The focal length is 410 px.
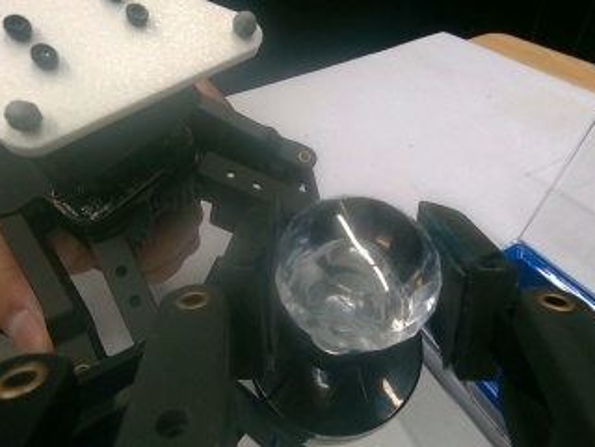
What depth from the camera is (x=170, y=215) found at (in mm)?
159

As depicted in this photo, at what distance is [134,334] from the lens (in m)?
0.119

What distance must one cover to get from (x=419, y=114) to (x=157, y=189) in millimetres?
310

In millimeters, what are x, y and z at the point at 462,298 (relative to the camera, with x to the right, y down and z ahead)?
(32, 15, 77)

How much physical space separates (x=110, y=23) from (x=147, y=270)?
103 millimetres

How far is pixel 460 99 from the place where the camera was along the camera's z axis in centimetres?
39.5

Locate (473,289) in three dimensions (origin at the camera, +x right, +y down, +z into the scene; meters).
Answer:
(0.033, 0.012, 0.074)

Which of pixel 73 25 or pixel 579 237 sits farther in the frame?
pixel 579 237

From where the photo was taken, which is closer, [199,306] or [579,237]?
[199,306]

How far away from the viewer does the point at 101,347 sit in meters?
0.117

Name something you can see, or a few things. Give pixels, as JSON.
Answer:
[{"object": "clear faceted crystal ball", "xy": [356, 274]}]

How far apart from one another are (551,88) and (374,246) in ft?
1.359

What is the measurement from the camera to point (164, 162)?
5.21 inches

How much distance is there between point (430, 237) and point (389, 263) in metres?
0.013

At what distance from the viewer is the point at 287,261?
3.35 inches

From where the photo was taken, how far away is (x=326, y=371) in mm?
94

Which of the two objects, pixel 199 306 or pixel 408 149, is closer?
pixel 199 306

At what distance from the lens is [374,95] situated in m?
0.419
